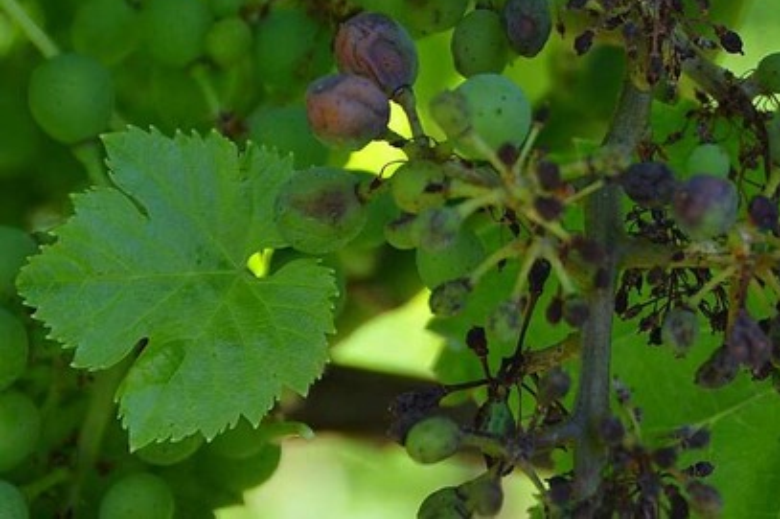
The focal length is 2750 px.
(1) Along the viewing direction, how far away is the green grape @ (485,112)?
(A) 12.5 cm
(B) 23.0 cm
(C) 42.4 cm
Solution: C
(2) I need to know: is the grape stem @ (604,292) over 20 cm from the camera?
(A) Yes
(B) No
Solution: A
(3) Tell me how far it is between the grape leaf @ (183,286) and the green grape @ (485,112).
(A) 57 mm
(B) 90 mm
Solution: B
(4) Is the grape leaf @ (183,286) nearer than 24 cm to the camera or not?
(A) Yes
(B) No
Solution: B
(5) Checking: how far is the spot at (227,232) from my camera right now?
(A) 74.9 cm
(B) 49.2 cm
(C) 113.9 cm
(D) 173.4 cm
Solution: B
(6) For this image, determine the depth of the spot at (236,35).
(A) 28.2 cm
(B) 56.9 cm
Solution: B
